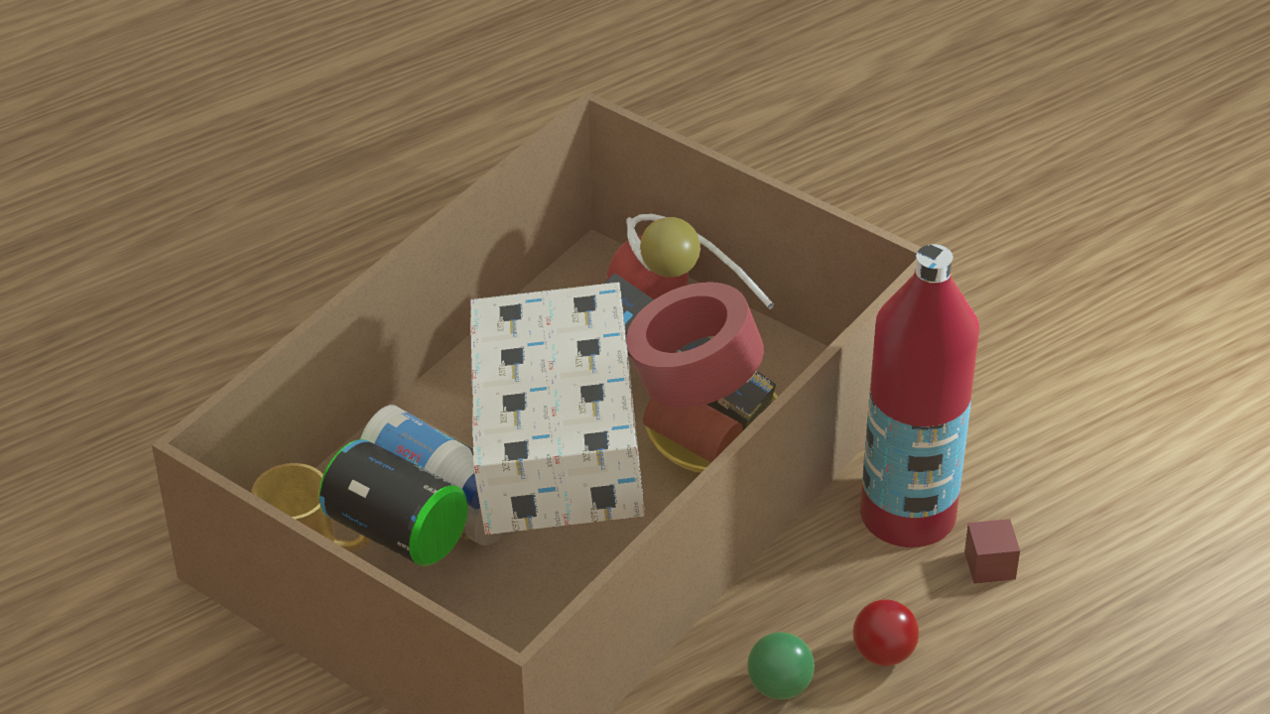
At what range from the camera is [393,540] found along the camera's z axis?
7.020 ft

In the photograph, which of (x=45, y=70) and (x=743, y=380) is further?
(x=45, y=70)

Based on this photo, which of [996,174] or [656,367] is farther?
[996,174]

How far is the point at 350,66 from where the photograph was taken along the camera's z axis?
2.81 m

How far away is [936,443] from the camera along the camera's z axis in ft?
7.23

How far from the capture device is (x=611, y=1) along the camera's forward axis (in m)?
2.89

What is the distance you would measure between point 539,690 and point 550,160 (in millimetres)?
641

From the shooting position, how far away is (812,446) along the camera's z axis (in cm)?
227.8

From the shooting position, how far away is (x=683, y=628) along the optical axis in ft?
7.26

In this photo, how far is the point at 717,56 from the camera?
2816 mm

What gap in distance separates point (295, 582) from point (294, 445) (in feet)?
0.70

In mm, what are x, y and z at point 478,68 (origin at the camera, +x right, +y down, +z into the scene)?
(-171, -316, 2801)

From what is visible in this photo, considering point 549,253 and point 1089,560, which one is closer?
point 1089,560

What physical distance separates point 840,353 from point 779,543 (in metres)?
0.19

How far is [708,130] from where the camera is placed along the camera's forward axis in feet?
8.93

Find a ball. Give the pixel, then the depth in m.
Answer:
(780, 665), 2.132 m

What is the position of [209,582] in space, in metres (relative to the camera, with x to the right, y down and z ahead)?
(-0.372, 0.198, 2.237)

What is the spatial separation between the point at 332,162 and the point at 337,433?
0.42 m
